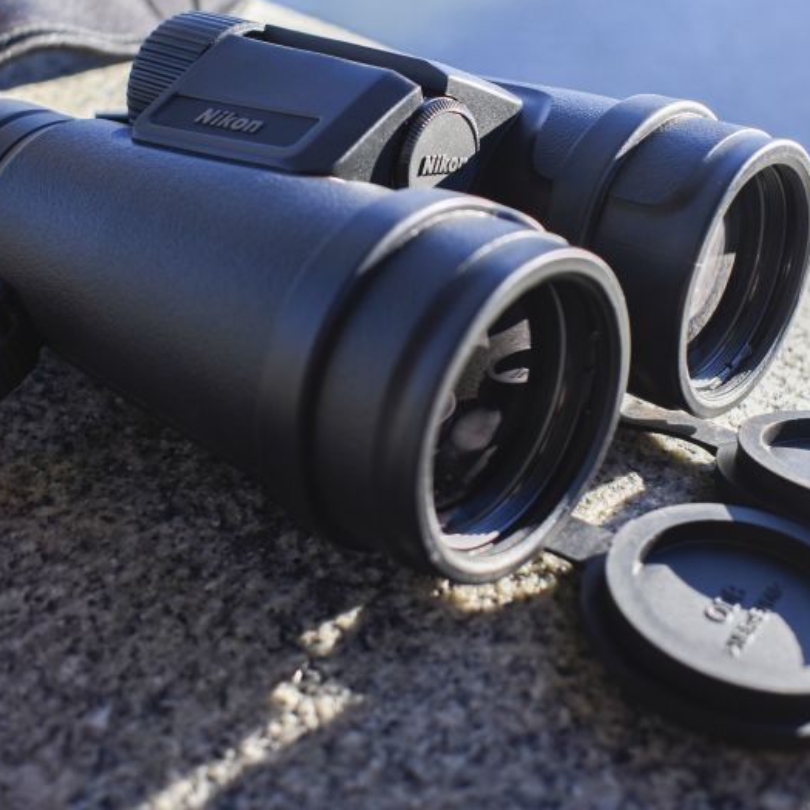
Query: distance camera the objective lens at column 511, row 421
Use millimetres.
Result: about 295mm
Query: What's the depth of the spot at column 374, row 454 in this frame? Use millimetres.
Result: about 253mm
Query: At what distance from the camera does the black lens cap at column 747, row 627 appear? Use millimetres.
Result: about 274mm
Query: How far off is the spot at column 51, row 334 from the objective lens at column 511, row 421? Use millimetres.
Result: about 83mm
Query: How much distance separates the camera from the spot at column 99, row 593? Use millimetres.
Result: about 290mm
